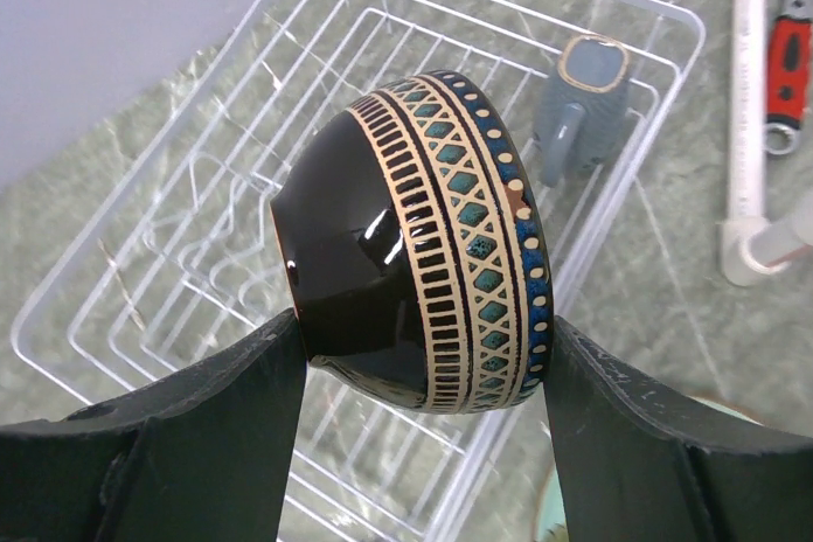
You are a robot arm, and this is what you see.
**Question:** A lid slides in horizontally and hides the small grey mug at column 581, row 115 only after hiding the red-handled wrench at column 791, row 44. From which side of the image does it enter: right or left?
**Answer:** right

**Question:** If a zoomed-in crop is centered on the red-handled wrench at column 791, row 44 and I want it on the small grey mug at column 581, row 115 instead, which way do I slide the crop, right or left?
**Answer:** left

